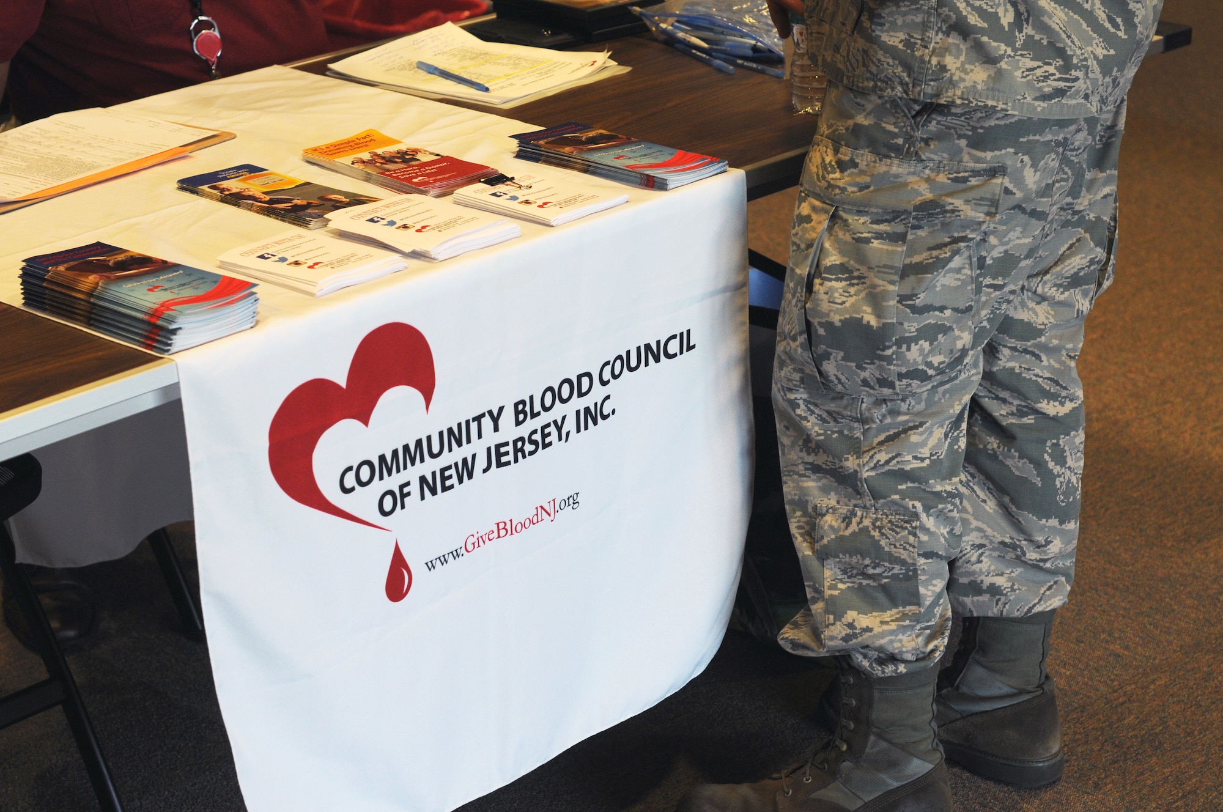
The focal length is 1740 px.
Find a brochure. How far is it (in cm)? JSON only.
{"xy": [615, 155], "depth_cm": 183.4}
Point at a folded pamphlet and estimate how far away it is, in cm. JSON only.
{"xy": [138, 296], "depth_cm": 151.6}
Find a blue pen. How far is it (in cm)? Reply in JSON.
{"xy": [451, 76], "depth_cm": 219.0}
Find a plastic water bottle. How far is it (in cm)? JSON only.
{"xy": [803, 71], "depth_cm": 201.3}
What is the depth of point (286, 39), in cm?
248.0
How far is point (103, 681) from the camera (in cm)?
226.2
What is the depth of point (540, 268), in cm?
168.5
